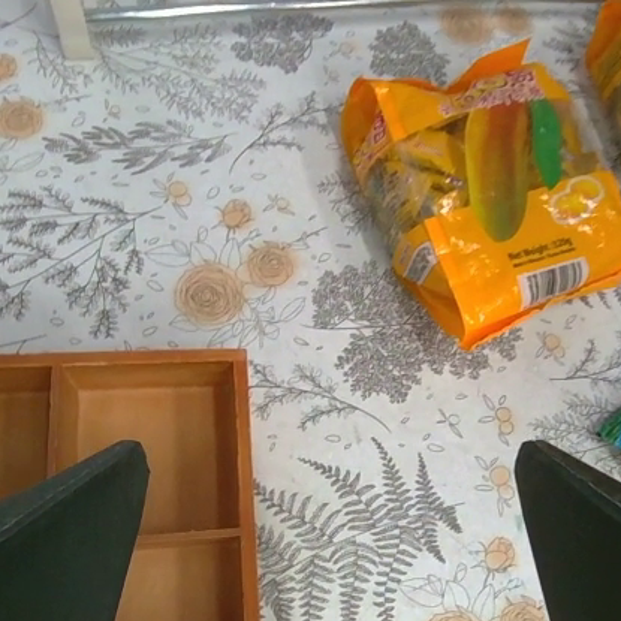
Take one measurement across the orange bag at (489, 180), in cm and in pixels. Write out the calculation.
Actual span ~ 12.6 cm
Edge pixels: (384, 227), (583, 140)
Apparent span = sqrt((583 - 384)**2 + (227 - 140)**2) = 217 px
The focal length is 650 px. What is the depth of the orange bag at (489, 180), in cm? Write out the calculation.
Depth = focal length * actual span / apparent span = 650 * 12.6 / 217 = 37.7 cm
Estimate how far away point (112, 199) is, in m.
0.379
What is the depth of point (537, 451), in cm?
13.7
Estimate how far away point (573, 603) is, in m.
0.114
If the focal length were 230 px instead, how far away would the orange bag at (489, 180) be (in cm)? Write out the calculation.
Depth = focal length * actual span / apparent span = 230 * 12.6 / 217 = 13.4 cm
